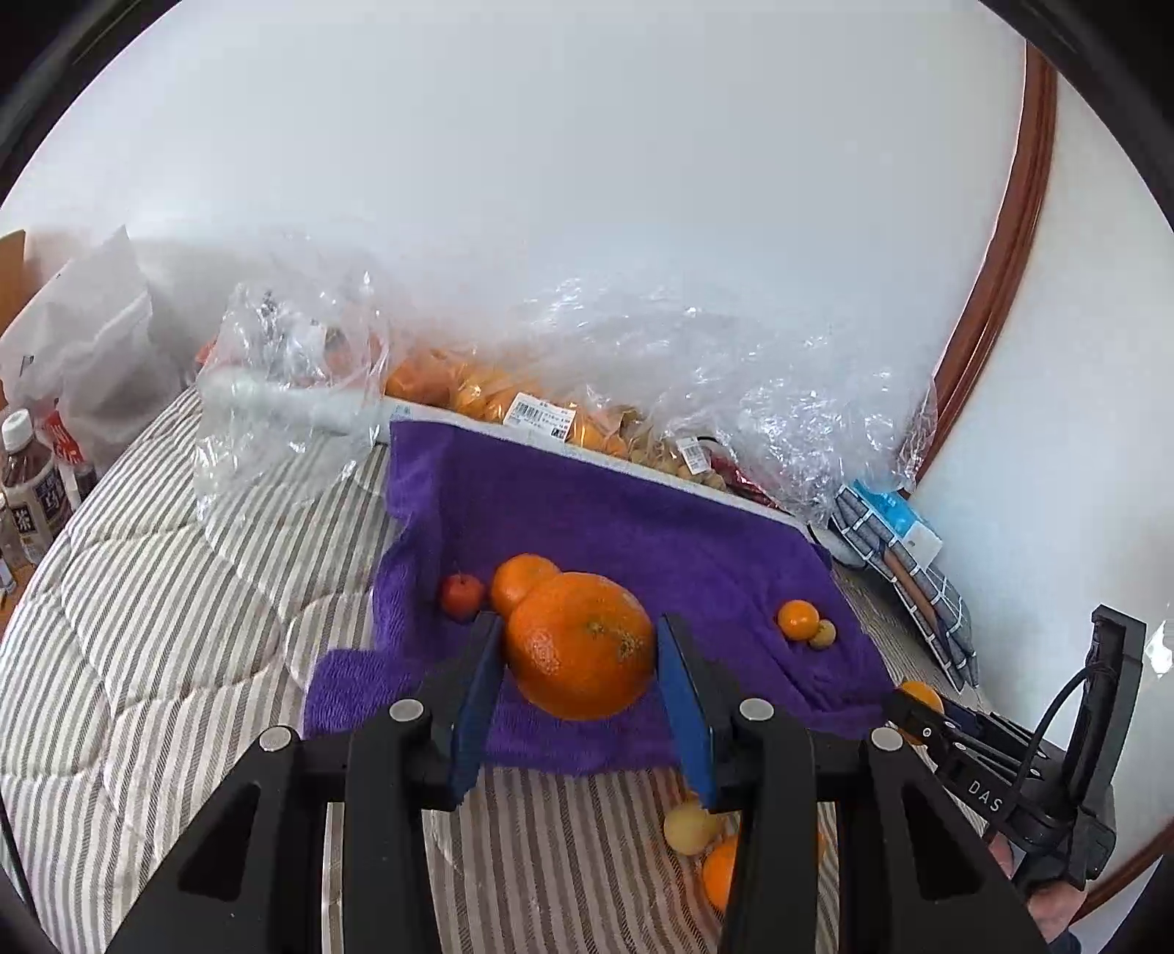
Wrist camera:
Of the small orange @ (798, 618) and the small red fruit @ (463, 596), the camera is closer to the small red fruit.
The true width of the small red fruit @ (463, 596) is 2.3 cm.
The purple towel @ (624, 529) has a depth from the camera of 33.7 cm.
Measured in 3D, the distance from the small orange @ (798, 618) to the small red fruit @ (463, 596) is 23.6 cm.
